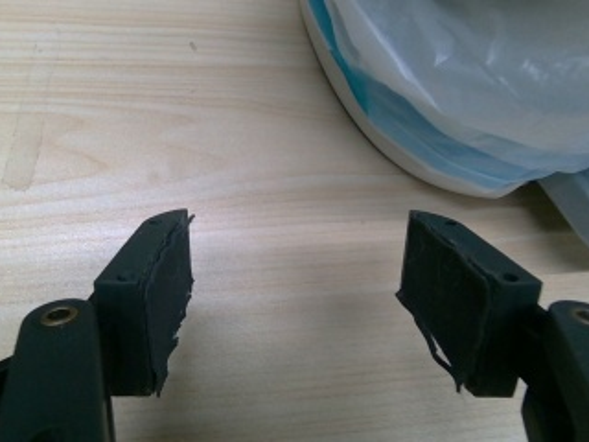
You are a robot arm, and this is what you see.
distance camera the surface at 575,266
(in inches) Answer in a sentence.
The camera is separated from the surface at 575,266 by 5.8 inches.
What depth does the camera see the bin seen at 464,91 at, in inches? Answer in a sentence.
In this image, the depth of the bin seen at 464,91 is roughly 4.0 inches.
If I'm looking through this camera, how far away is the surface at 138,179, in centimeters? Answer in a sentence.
From where the picture was taken, the surface at 138,179 is about 13.5 centimeters away.
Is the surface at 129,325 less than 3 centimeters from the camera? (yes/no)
No
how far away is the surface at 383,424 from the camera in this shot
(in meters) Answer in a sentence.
The surface at 383,424 has a depth from the camera of 0.108 meters.
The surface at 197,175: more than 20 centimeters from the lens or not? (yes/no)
No
